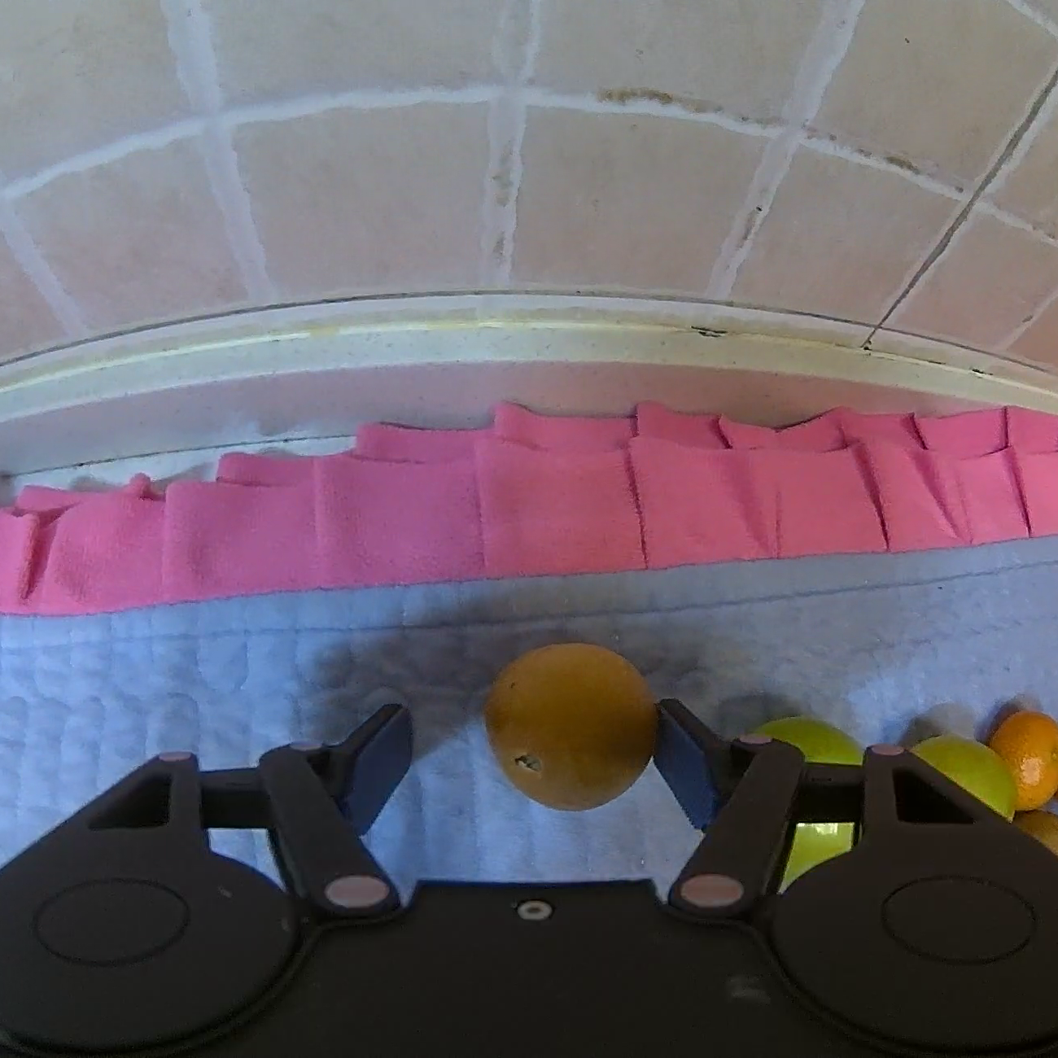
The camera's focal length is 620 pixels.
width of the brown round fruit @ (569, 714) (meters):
0.039
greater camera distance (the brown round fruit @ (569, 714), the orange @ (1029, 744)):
orange
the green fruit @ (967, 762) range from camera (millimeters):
145
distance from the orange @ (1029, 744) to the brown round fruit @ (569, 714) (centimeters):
17.6
